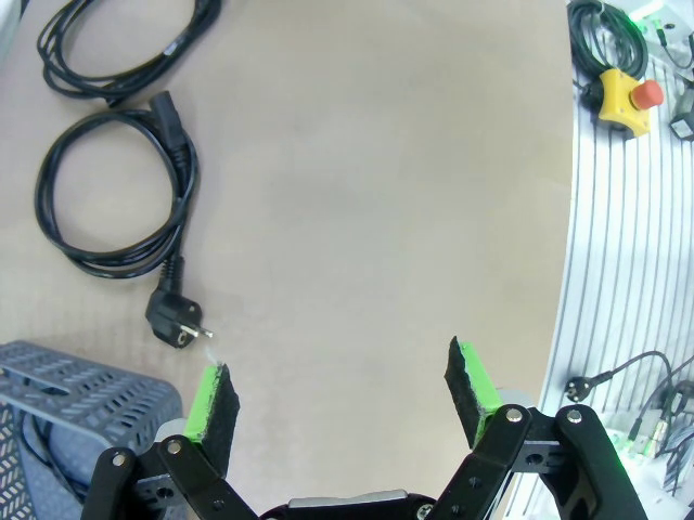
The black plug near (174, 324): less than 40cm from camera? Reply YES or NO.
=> YES.
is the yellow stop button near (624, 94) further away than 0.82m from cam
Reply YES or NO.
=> NO.
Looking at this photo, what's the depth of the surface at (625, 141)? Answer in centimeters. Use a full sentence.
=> The z-distance from the camera to the surface at (625, 141) is 46.1cm.
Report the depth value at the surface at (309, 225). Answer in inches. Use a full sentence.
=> Along the camera's viewing axis, the surface at (309, 225) is 11.6in out.
